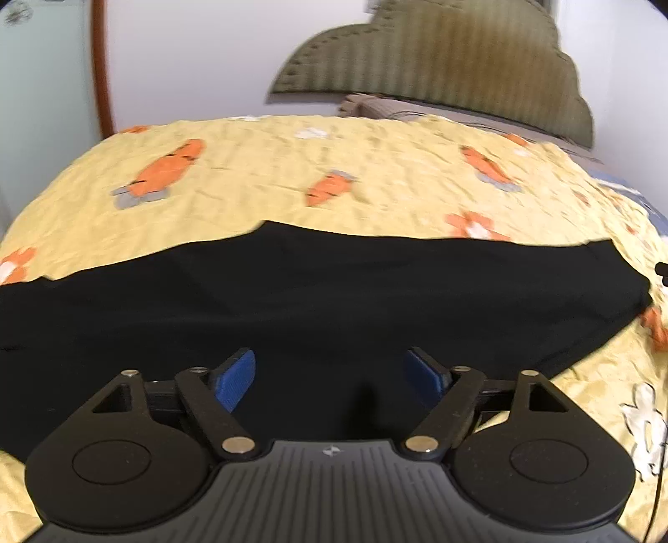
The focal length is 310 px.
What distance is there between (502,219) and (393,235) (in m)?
0.186

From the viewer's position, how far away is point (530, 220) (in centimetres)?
39.6

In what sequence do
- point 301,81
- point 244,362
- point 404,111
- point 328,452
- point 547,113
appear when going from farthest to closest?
point 547,113 > point 301,81 > point 404,111 > point 244,362 > point 328,452

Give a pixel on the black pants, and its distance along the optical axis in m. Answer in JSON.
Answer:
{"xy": [317, 292], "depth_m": 0.237}

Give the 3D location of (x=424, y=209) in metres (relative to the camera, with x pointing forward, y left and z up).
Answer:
(0.373, -0.115, 0.086)

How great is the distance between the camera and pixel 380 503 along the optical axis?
4.3cm

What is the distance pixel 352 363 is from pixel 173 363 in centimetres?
11.5

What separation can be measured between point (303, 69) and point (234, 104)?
12.71 inches

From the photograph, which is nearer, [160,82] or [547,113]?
[160,82]

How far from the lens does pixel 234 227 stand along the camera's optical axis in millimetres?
309

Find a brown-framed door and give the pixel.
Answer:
(100,67)

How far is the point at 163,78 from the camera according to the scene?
0.947 meters

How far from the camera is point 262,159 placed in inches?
17.47

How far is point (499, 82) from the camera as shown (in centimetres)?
115.1

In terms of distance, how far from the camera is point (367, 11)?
93.0cm

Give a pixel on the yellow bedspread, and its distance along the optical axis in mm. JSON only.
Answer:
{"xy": [335, 176], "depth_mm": 418}

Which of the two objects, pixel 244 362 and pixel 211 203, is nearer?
pixel 244 362

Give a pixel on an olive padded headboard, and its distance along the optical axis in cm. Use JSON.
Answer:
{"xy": [443, 70], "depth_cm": 110.8}

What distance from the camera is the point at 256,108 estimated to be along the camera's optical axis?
115.1 cm

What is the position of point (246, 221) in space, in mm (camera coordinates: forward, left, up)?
(319, 91, 60)

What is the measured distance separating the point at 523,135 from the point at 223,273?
1.481 m
